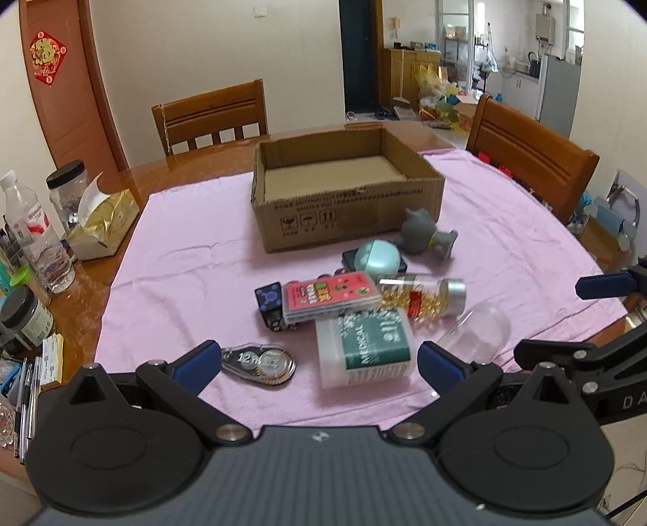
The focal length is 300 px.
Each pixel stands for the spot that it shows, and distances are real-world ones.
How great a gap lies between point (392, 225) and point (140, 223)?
438 millimetres

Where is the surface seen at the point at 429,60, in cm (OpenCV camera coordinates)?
(145.1, -278.0, 305.9)

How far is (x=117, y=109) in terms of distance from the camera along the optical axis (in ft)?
5.403

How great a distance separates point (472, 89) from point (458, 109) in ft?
2.522

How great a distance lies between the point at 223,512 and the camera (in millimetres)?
36

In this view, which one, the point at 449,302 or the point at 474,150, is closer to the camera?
the point at 449,302

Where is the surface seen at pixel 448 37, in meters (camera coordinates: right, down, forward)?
(1.808, -3.271, 2.974)

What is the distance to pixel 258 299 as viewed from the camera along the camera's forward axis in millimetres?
306

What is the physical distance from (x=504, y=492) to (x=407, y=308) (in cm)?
25.3

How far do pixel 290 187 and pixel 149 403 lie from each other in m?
0.454

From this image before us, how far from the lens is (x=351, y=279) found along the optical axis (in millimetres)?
295

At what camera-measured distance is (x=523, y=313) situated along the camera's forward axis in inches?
11.51

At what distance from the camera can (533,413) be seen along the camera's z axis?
2.16 inches

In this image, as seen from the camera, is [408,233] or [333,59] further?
[333,59]

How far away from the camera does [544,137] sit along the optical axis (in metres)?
0.477

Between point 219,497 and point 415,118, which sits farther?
point 415,118

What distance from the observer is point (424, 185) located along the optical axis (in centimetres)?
36.3

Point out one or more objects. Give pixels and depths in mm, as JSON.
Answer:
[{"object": "black cube", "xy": [269, 303], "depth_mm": 299}, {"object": "capsule bottle", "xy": [424, 300], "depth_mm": 279}, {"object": "pink card box", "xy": [330, 297], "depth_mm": 269}, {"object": "gold tissue pack", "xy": [103, 226], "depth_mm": 404}, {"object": "correction tape", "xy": [258, 361], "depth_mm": 270}, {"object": "teal round case", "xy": [376, 255], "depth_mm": 333}]
